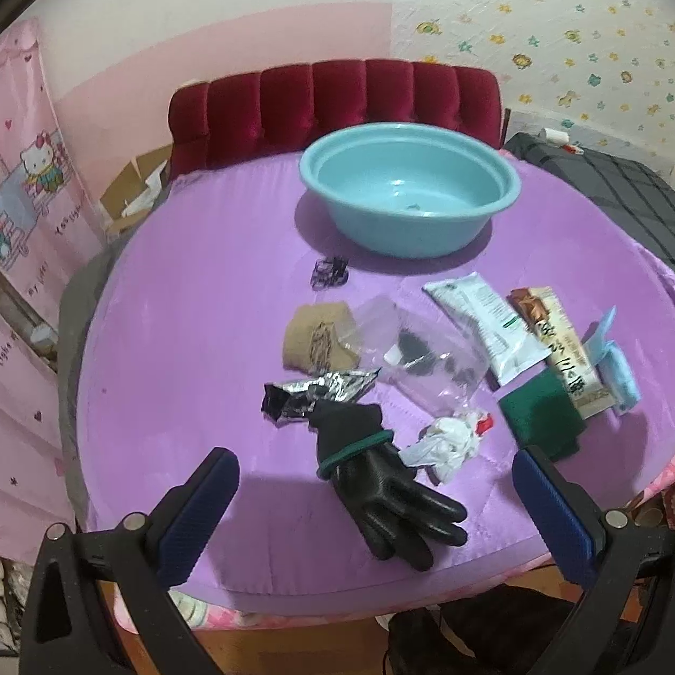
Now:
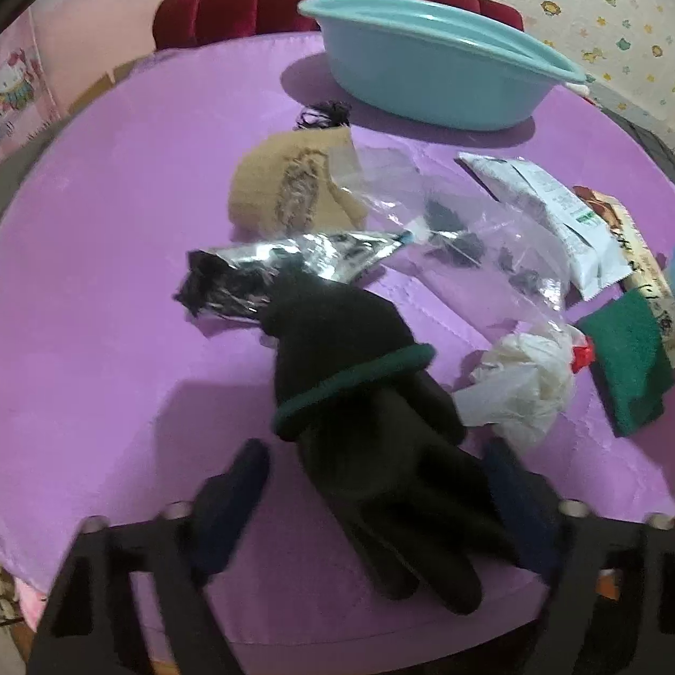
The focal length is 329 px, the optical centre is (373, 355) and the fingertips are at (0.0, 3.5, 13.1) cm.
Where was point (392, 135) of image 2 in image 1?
[379, 274]
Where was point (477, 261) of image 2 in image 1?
[430, 370]
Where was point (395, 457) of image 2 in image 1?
[376, 483]
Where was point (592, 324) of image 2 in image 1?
[509, 399]
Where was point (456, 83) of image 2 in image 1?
[415, 236]
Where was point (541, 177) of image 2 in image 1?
[482, 293]
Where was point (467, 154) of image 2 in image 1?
[430, 284]
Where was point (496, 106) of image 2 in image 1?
[448, 241]
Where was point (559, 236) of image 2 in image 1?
[484, 345]
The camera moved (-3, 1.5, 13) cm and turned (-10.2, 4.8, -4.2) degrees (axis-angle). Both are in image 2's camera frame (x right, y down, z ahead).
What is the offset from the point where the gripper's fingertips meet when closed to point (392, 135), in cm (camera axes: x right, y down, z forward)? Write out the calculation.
In image 1: (379, 274)
Lens distortion: too large to triangulate
Depth ≈ 21.5 cm
Right of the camera ≈ 1.5 cm
Down from the camera ≈ -17.1 cm
Offset = (right, down, depth) − fingertips = (1.5, -17.1, 21.5) − (0.0, 3.5, 13.1) = (1.5, -20.6, 8.4) cm
Would closing now pinch that exact spot? no
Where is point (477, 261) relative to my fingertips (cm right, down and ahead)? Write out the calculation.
In image 1: (430, 370)
Lens distortion: too large to triangulate
Depth ≈ 17.4 cm
Right of the camera ≈ 5.9 cm
Down from the camera ≈ -5.3 cm
Offset = (right, down, depth) − fingertips = (5.9, -5.3, 17.4) − (0.0, 3.5, 13.1) = (5.9, -8.8, 4.3) cm
Would closing now pinch that exact spot? no
